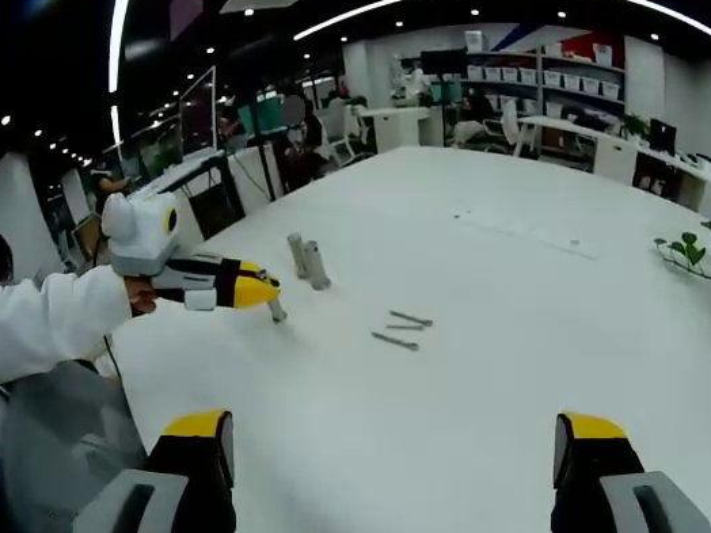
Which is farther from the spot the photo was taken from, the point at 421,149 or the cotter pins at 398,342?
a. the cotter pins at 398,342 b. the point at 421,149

b. the point at 421,149

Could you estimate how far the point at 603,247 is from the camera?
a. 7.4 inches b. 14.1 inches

b. 14.1 inches

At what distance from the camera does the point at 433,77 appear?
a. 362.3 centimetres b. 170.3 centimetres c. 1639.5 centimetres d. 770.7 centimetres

a. 362.3 centimetres

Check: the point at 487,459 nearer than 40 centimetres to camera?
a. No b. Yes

b. Yes

